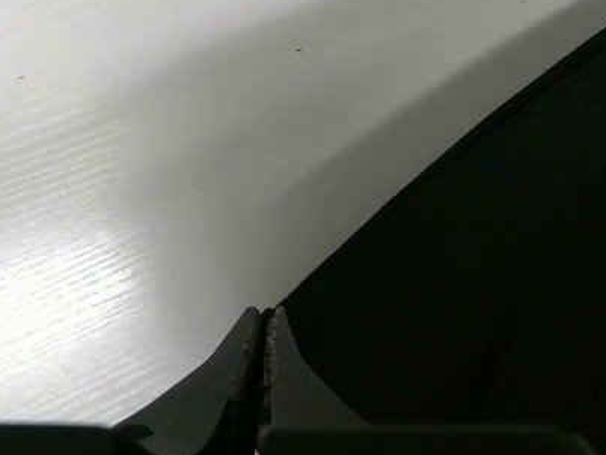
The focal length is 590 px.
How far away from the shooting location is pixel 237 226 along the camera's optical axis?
26.5 centimetres

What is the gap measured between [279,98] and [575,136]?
144 millimetres

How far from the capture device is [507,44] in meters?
0.286

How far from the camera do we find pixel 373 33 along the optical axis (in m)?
0.272

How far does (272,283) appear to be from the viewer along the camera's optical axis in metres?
0.270

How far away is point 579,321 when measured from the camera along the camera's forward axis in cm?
29.7

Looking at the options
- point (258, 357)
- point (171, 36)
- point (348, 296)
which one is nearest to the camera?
point (258, 357)

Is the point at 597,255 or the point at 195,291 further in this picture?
the point at 597,255

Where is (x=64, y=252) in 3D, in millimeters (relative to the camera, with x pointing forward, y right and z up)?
(250, -102, -11)

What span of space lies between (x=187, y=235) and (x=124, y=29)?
0.299 ft

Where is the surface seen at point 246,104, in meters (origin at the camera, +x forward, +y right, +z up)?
(0.263, -0.025, 0.054)

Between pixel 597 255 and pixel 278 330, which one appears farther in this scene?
pixel 597 255

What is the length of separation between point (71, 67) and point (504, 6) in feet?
0.652

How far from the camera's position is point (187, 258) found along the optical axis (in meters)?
0.261

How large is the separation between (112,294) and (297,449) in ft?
0.783

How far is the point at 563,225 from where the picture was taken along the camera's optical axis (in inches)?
11.49

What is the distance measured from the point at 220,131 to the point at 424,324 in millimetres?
132

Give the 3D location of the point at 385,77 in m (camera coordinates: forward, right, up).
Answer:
(0.275, 0.037, 0.068)

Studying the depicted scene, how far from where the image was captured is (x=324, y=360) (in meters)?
0.277

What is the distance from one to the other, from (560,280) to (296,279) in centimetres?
13.2

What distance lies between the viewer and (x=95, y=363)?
0.840 feet

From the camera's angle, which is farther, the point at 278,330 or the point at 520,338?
the point at 520,338

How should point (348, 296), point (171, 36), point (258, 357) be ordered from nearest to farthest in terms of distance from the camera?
1. point (258, 357)
2. point (171, 36)
3. point (348, 296)
